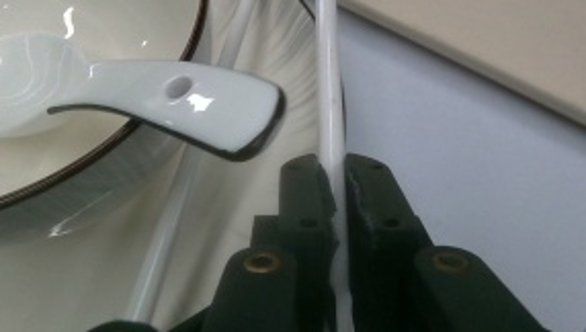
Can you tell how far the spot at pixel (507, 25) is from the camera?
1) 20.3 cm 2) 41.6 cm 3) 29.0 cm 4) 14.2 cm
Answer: 1
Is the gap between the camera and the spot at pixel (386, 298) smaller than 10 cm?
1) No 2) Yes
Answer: 2
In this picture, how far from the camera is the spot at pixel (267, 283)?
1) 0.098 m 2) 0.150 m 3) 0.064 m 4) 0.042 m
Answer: 3
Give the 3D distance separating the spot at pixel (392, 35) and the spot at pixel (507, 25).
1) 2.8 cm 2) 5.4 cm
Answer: 2
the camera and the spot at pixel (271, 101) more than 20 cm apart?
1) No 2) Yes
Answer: 1
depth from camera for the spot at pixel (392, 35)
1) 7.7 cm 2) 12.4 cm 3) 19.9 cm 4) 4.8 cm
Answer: 3
